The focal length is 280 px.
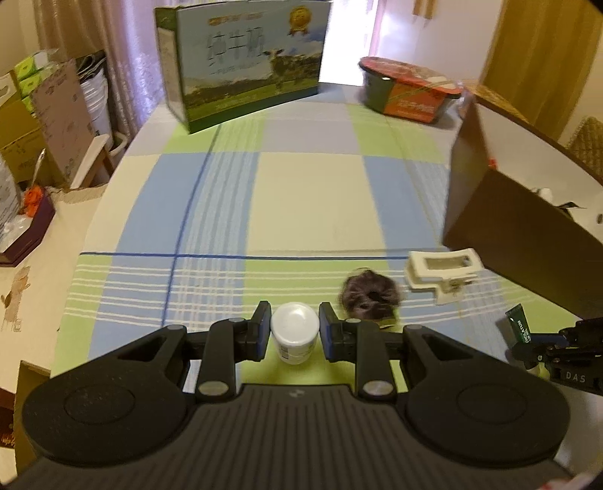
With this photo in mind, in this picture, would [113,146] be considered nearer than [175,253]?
No

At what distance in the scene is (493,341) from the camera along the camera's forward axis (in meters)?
0.23

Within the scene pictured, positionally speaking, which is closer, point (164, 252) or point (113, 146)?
point (164, 252)

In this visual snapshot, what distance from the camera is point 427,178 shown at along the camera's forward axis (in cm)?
37.3

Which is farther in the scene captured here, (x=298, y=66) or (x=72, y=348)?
(x=298, y=66)

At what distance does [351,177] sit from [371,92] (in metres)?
0.23

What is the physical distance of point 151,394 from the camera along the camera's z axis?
0.05 meters

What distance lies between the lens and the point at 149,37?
954 mm

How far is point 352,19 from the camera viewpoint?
100.2cm

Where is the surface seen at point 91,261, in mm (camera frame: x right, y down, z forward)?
(-227, 23, 251)

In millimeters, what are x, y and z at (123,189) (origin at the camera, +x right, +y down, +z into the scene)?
(-228, -67, 316)

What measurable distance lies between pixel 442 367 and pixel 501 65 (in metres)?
0.81

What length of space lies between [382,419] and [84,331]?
27.7cm

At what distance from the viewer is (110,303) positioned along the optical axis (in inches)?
8.92

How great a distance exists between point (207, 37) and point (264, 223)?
0.27 m

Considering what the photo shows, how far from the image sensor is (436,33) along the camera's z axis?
0.66 m

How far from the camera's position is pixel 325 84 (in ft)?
1.78
